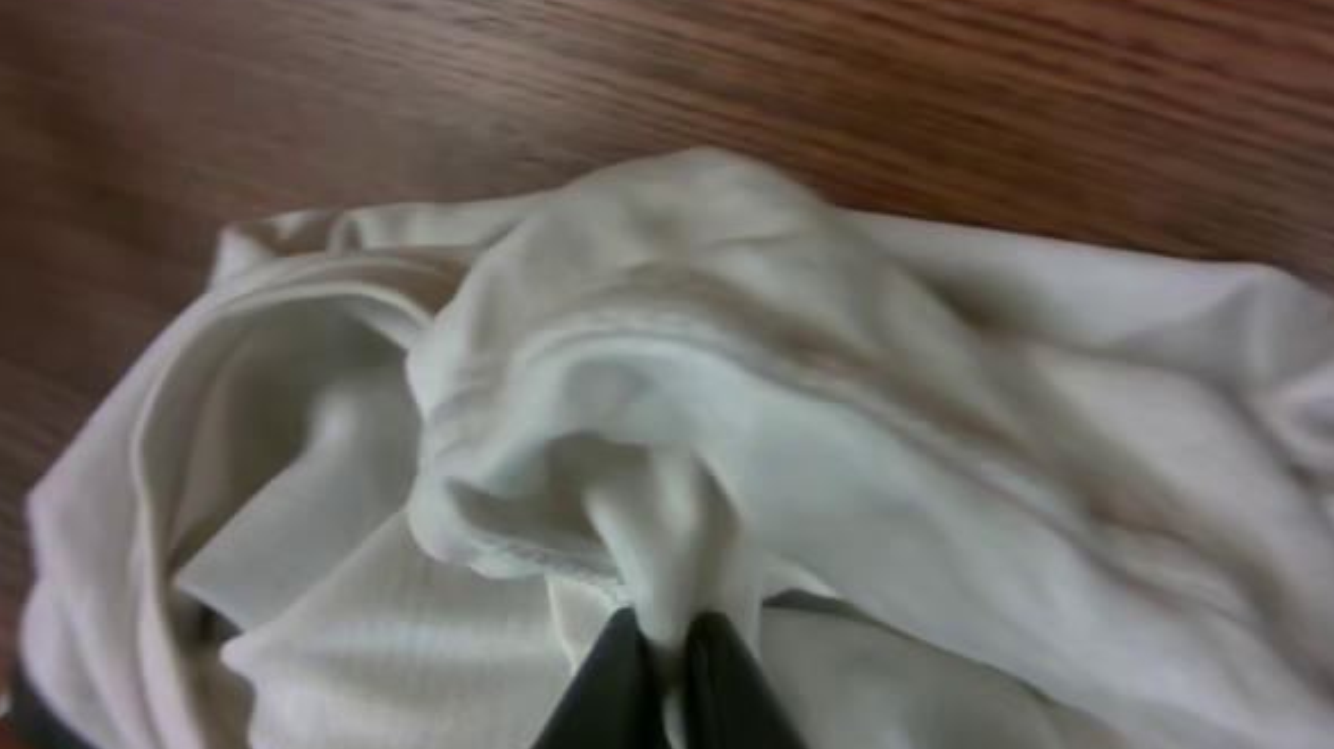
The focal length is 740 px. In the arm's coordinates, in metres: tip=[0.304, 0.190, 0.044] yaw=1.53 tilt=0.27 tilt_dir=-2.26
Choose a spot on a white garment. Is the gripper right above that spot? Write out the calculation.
White garment: pixel (672, 390)
Where the gripper would land: (743, 477)
Offset right in the picture ≈ -0.004 m
Offset up in the picture ≈ 0.030 m
Picture right, in the arm's axes = (cos(yaw), sin(yaw)) = (cos(1.53), sin(1.53)) = (0.041, 0.999)
Picture up, in the arm's axes = (-sin(yaw), cos(yaw)) = (-0.999, 0.041)
Move = offset right · picture right + offset up · picture up = -0.004 · (0.041, 0.999) + 0.030 · (-0.999, 0.041) = (-0.030, -0.003) m
Target = tip + move = (0.304, 0.190) + (-0.030, -0.003) = (0.274, 0.187) m
Length of the move = √((-0.030)² + (-0.003)²) = 0.030 m
Lined up (within 0.02 m)? 0.030 ≥ 0.02, so no
